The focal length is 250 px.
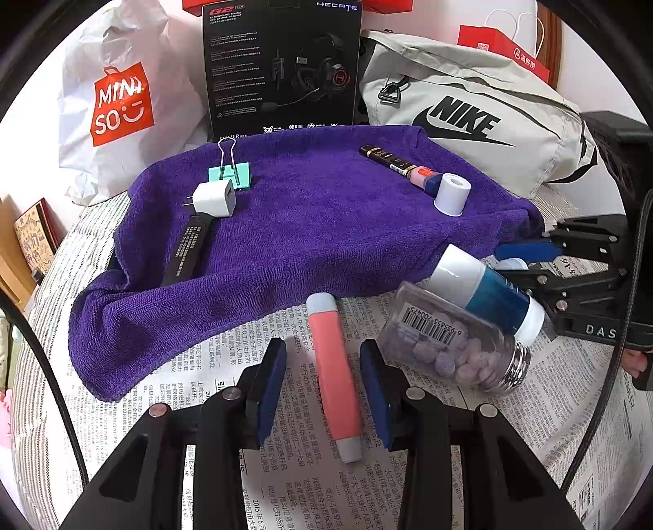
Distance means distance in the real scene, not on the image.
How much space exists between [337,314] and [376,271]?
0.032m

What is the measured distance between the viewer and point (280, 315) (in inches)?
5.55

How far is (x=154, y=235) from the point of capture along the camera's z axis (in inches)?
6.55

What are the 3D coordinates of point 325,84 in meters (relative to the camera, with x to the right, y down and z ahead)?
(0.004, -0.280, 0.270)

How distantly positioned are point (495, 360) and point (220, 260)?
17.2cm

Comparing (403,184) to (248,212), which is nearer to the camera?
(248,212)

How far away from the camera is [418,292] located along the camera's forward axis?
0.354 ft

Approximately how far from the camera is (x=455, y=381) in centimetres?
11.0

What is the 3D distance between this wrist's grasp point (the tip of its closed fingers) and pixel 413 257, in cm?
7.2

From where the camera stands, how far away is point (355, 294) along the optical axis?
14.4 cm

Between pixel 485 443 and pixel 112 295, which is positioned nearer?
pixel 485 443

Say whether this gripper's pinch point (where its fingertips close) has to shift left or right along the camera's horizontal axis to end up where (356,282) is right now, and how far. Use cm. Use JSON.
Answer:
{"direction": "right", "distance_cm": 1.8}

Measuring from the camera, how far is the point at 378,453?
94mm

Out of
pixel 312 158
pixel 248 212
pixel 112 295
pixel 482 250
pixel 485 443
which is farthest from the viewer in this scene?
pixel 312 158

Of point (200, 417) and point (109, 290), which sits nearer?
point (200, 417)

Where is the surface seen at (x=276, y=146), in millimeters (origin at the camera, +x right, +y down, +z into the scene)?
(-52, -156, 251)

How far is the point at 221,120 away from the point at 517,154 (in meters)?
0.412

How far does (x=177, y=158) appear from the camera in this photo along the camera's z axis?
217 millimetres

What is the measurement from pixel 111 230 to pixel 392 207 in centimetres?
29.2

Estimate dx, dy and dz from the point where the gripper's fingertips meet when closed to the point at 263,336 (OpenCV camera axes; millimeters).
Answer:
(-32, -6, 2)

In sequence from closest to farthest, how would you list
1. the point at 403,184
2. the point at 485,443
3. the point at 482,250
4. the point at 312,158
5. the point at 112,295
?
the point at 485,443 → the point at 112,295 → the point at 482,250 → the point at 403,184 → the point at 312,158

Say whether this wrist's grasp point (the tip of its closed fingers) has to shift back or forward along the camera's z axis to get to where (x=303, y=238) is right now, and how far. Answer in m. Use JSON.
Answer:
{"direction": "forward", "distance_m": 0.045}

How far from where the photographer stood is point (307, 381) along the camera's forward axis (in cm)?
11.8

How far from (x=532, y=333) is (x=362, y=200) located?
169mm

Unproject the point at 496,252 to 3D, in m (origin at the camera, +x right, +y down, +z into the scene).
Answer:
(0.147, -0.026, 0.174)

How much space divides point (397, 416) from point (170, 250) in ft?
0.616

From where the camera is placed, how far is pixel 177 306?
10.6cm
